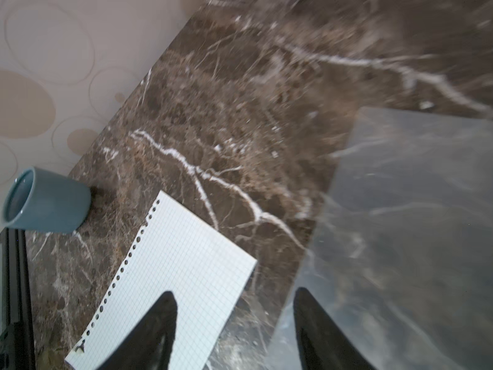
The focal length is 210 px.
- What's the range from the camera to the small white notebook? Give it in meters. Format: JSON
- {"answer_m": 0.215}
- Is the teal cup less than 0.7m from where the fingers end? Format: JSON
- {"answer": true}
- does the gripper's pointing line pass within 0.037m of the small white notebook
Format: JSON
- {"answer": false}
